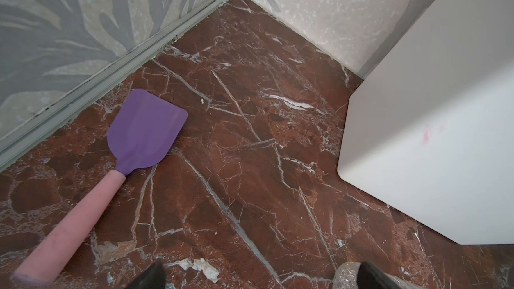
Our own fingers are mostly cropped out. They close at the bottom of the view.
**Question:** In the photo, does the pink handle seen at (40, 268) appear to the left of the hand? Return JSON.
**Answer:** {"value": true}

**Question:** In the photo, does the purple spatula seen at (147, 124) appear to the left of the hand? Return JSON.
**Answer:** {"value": true}

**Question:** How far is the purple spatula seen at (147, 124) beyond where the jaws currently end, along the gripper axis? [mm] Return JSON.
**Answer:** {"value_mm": 174}

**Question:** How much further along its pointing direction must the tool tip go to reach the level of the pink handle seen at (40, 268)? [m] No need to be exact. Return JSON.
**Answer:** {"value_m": 0.04}

